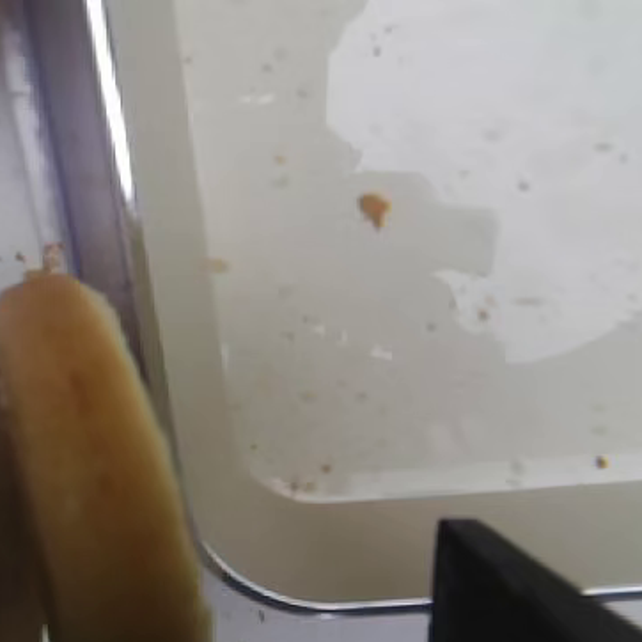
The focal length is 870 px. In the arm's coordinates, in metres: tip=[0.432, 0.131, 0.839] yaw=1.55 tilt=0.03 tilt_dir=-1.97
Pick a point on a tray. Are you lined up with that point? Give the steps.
Tray: pixel (213, 444)
Going straight down, the gripper lands at: (202, 585)
Error right in the picture ≈ 0.002 m
Error up in the picture ≈ -0.005 m, after correcting for the viewing angle (in raw pixels, the point is above the landing spot)
Picture right, in the arm's axes = (cos(yaw), sin(yaw)) = (cos(1.55), sin(1.55)) = (0.021, 1.000)
Picture up, in the arm's axes = (-sin(yaw), cos(yaw)) = (-1.000, 0.021)
Move = error right × picture right + error up × picture up = 0.002 × (0.021, 1.000) + (-0.005) × (-1.000, 0.021) = (0.005, 0.002) m
Target = tip + move = (0.432, 0.131) + (0.005, 0.002) = (0.437, 0.133) m
Distance to move = √(0.005² + 0.002²) = 0.005 m
Lined up (within 0.02 m)? 0.005 < 0.02, so yes
